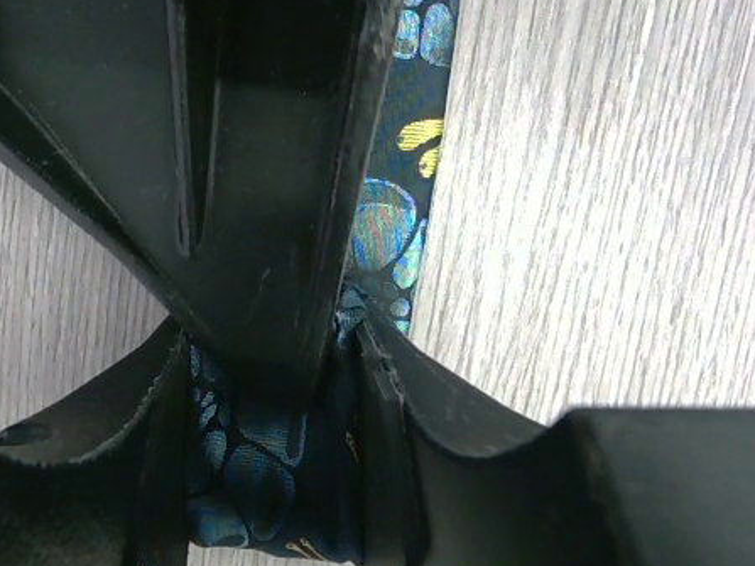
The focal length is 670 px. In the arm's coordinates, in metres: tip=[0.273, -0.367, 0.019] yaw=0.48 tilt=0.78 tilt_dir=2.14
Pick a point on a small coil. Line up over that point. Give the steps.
Small coil: pixel (262, 538)
Going straight down, the gripper lands at: (284, 302)
Gap right in the picture ~ -0.001 m
Gap up in the picture ~ -0.037 m
Picture right, in the arm's axes = (cos(yaw), sin(yaw)) = (cos(0.48), sin(0.48)) = (0.887, 0.462)
Picture up, in the arm's axes = (-sin(yaw), cos(yaw)) = (-0.462, 0.887)
Move = gap right * picture right + gap up * picture up = -0.001 * (0.887, 0.462) + (-0.037) * (-0.462, 0.887) = (0.016, -0.033) m
Goal = tip + move = (0.273, -0.367) + (0.016, -0.033) = (0.289, -0.400) m
Length of the move = sqrt(0.016**2 + (-0.033)**2) = 0.037 m
Lined up to begin with (within 0.02 m)? 0.037 >= 0.02, so no
